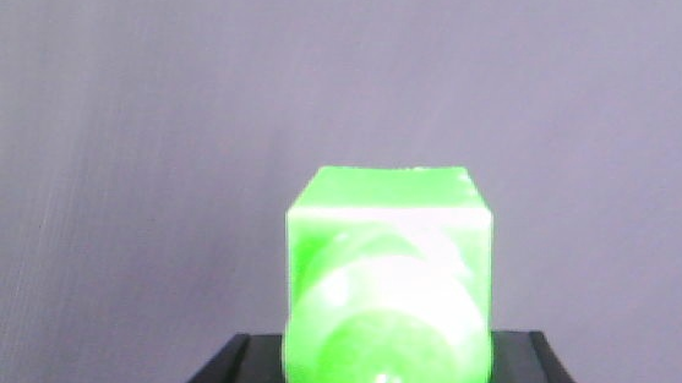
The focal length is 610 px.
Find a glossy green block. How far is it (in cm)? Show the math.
Location: (387, 359)
Edges: (284, 343), (490, 345)
Size in pixels = sqrt((490 - 284)**2 + (345 - 343)**2) = 206 px
Actual size ~ 3.0 cm
Depth = focal length * actual size / size in pixels = 610 * 3.0 / 206 = 8.9 cm
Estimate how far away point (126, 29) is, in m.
0.328
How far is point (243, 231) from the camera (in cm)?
29.2
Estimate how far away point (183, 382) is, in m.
0.268
